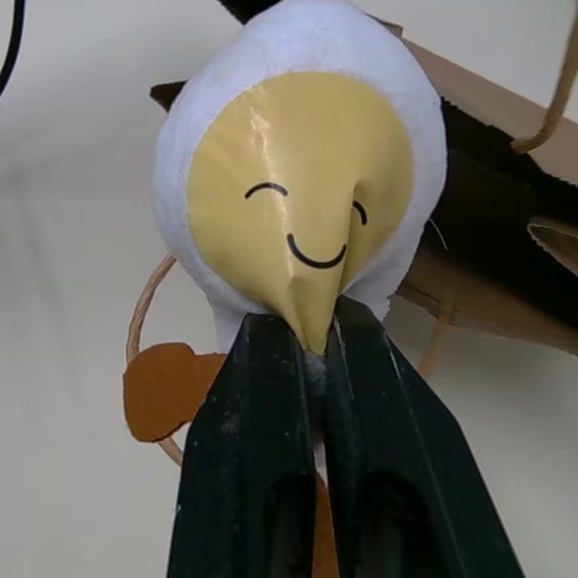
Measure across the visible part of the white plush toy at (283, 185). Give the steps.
Physical size: about 5.6 cm
Endpoints: (168, 245), (439, 106)
Apparent size = sqrt((439 - 168)^2 + (245 - 106)^2) = 305 px
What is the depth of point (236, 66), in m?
0.094
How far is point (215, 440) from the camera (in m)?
0.063
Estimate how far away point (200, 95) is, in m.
0.094
